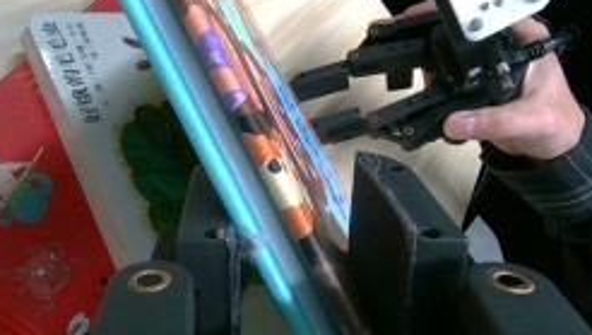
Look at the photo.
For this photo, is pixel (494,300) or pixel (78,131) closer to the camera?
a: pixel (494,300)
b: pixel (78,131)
a
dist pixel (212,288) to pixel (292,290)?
0.012 meters.
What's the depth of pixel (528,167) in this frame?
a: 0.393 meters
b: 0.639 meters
a
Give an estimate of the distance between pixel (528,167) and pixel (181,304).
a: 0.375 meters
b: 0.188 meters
a
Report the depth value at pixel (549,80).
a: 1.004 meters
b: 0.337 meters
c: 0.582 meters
b
